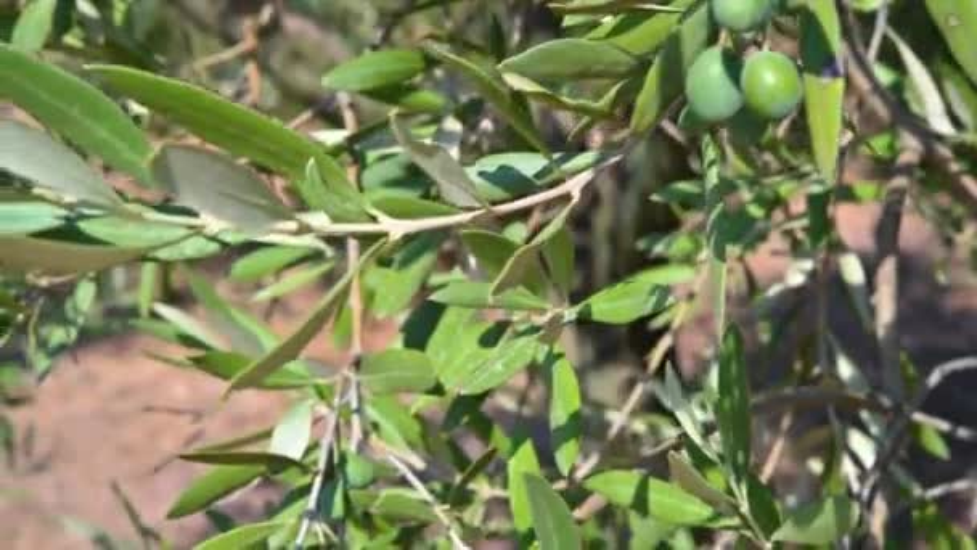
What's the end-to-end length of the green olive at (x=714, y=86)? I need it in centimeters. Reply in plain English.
It measures roughly 2 cm.

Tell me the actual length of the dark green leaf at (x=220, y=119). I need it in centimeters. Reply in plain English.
Around 8 cm, longest side.

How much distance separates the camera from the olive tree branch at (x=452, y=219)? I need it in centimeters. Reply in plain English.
I'd say 66 cm.

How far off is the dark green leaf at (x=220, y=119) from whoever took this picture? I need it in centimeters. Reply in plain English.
It's about 65 cm away.

